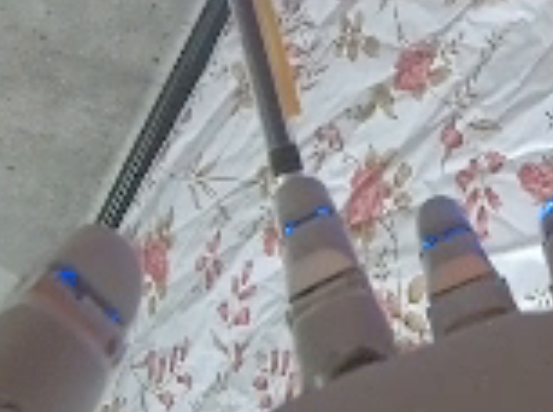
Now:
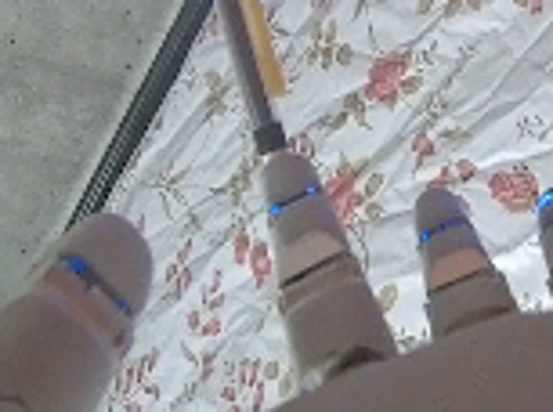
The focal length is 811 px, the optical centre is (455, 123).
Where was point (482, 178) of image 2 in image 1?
[511, 169]
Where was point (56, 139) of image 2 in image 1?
[85, 132]
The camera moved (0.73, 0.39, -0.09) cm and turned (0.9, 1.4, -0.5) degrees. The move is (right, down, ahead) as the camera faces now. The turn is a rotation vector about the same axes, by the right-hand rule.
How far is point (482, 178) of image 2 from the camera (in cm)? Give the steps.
Same point in image 1: (511, 169)
Lens distortion: small
Without the rotation = (511, 169) rotated by (-0.9, -1.4, 0.5) degrees = (491, 182)
Shift in x = 491 − 482 = 9 px, too small to triangulate
Depth ≈ 65.1 cm
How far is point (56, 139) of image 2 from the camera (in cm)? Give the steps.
Same point in image 1: (85, 132)
Lens distortion: small
Without the rotation = (85, 132) rotated by (-0.9, -1.4, 0.5) degrees = (61, 142)
Shift in x = 61 − 56 = 5 px, too small to triangulate
Depth ≈ 100.8 cm
